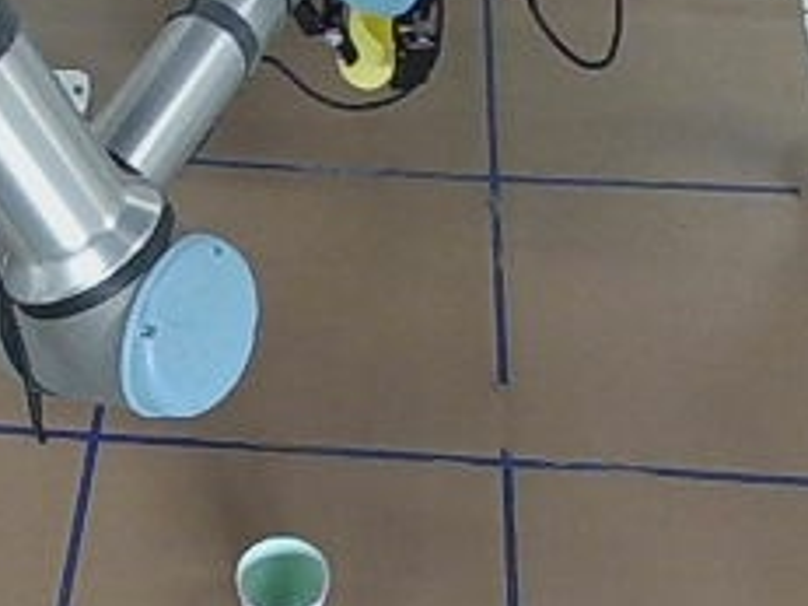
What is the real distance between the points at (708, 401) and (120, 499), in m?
0.586
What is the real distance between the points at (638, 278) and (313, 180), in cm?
37.4
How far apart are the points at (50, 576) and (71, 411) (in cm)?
18.6
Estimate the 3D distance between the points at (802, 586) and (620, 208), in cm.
49.9
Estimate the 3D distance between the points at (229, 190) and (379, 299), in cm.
23.3
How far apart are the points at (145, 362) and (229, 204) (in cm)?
69.6
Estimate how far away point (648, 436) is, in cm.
125.9
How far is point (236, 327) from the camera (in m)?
0.844
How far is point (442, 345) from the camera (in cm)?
131.6
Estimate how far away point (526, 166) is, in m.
1.479
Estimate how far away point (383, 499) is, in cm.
121.4
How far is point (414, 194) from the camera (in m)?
1.449
